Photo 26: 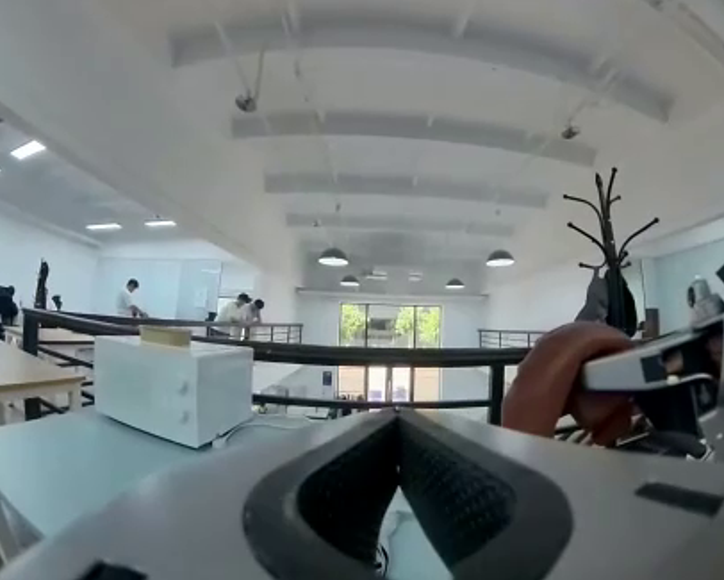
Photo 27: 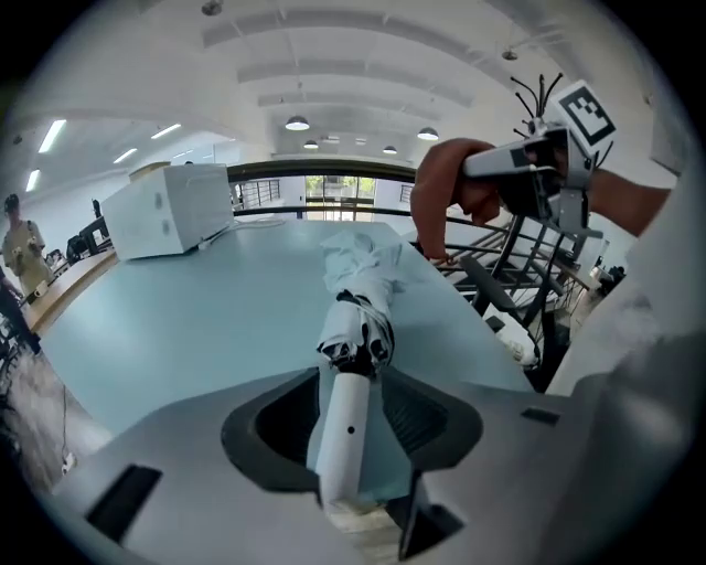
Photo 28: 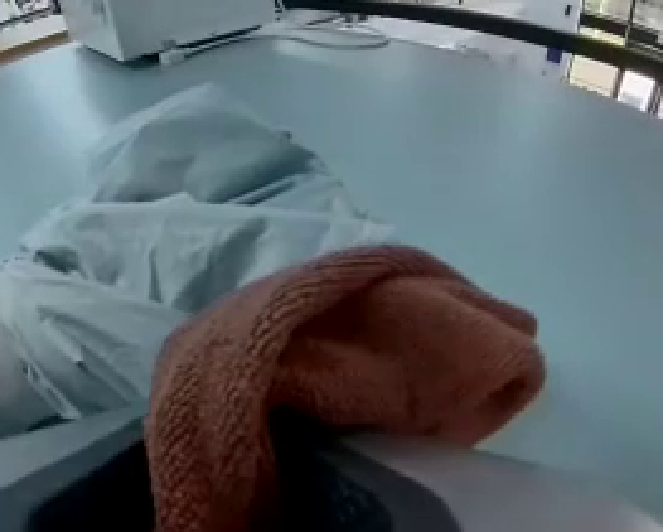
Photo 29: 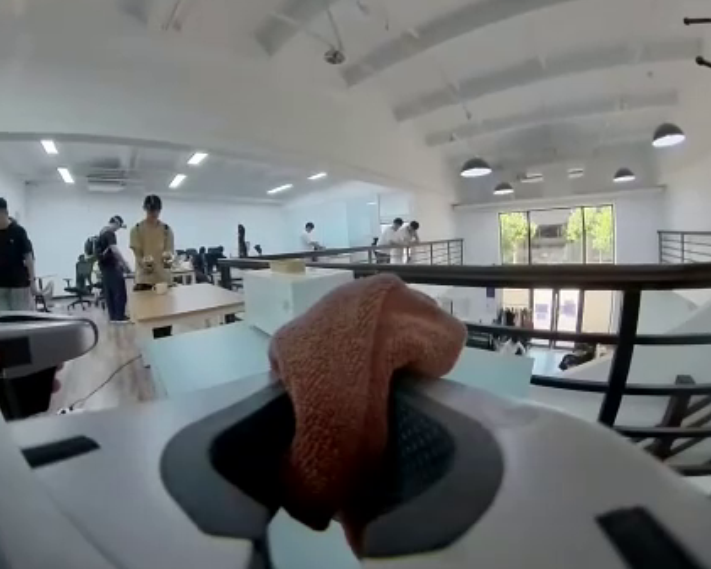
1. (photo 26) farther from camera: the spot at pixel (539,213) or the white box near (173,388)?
Out of the spot at pixel (539,213) and the white box near (173,388), the one further from the camera is the spot at pixel (539,213).
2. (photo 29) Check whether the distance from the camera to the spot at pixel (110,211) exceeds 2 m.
yes
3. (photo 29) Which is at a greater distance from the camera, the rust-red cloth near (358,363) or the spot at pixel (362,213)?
In terms of distance to the camera, between the rust-red cloth near (358,363) and the spot at pixel (362,213) the larger belongs to the spot at pixel (362,213).
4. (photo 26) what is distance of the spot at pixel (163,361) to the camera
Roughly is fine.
Looking through the camera, the spot at pixel (163,361) is about 0.6 m away.
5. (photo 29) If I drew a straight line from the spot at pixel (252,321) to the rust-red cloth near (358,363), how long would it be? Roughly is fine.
Between the spot at pixel (252,321) and the rust-red cloth near (358,363), the distance is 1.1 m.
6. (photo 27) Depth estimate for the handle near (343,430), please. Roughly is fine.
The z-distance from the camera to the handle near (343,430) is 0.1 m.
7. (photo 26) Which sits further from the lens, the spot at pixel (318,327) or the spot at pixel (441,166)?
Given the spot at pixel (441,166) and the spot at pixel (318,327), the farther one from the lens is the spot at pixel (318,327).
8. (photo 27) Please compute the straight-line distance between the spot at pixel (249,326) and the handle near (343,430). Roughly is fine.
Between the spot at pixel (249,326) and the handle near (343,430), the distance is 0.2 m.
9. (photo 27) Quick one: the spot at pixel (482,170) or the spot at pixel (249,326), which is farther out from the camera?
Of the spot at pixel (249,326) and the spot at pixel (482,170), the more distant from the viewpoint is the spot at pixel (249,326).
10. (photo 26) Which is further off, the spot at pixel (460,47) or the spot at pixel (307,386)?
Comparing the spot at pixel (460,47) with the spot at pixel (307,386), the object at greater depth is the spot at pixel (307,386).
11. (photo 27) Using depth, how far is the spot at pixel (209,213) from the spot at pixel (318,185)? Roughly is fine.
The direct distance between the spot at pixel (209,213) and the spot at pixel (318,185) works out to 6.3 m.
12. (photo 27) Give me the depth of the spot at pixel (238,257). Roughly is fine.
From where the picture was taken, the spot at pixel (238,257) is about 0.4 m away.
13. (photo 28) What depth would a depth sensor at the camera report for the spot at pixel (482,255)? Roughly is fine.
Seen from the camera, the spot at pixel (482,255) lies at a depth of 0.2 m.
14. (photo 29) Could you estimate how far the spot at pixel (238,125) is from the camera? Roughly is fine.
From the lens, the spot at pixel (238,125) is about 2.3 m away.
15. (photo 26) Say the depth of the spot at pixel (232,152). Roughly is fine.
Judging by eye, the spot at pixel (232,152) is 3.7 m from the camera.
